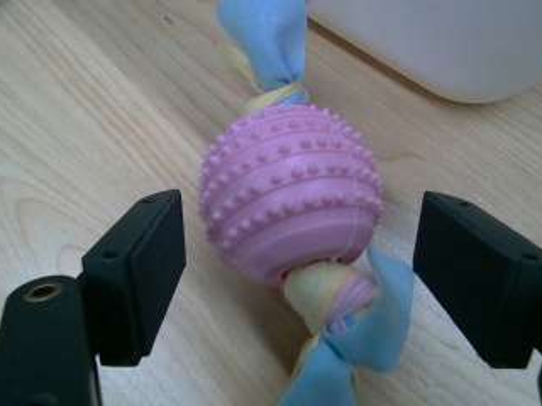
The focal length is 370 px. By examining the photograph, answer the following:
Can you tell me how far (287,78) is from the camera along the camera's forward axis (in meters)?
0.098

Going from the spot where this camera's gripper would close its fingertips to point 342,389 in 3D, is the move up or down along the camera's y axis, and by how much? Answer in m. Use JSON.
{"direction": "down", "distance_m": 0.042}

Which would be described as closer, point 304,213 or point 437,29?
point 304,213

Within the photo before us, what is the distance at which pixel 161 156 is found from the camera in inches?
6.18

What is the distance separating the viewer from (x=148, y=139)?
160 millimetres

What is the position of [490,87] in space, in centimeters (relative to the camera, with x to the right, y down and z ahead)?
(8.6, -4.5, 14.3)

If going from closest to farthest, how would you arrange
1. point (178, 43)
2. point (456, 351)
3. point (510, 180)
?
point (456, 351) → point (510, 180) → point (178, 43)

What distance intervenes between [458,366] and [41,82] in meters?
0.212

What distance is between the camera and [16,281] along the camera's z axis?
0.139m

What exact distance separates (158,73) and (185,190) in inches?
2.46

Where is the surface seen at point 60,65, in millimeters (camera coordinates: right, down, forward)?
(-102, -67, 176)

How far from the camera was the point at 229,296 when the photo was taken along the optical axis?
136 mm

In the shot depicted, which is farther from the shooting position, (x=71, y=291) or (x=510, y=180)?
(x=510, y=180)

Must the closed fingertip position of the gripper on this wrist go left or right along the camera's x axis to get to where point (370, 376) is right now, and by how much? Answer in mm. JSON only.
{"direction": "right", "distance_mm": 25}

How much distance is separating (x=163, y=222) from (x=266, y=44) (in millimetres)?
51

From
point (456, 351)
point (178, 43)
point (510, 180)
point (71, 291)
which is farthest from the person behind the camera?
point (178, 43)

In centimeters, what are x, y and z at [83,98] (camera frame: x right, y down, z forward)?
(-8.6, -4.8, 16.9)

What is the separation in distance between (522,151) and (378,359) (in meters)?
0.124

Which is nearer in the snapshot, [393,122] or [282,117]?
[282,117]

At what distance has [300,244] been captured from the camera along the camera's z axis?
77 millimetres

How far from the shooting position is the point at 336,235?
0.254ft

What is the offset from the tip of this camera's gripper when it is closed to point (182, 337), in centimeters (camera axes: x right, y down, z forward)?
(-4.0, 4.1, 1.8)

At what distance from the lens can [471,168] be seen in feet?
0.499

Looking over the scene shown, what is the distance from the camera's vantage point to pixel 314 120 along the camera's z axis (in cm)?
8.5

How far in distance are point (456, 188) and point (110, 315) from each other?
0.443ft

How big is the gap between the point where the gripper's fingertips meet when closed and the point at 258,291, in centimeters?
3.8
